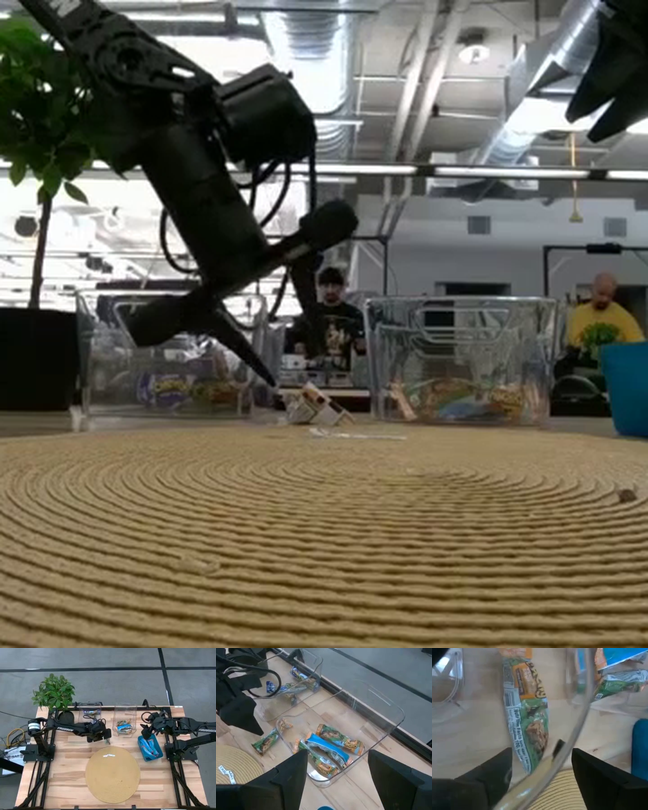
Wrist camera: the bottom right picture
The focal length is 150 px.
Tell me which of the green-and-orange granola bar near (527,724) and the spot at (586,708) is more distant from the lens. the spot at (586,708)
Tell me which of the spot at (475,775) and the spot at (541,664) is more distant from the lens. the spot at (541,664)
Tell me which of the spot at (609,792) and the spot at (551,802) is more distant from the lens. the spot at (551,802)
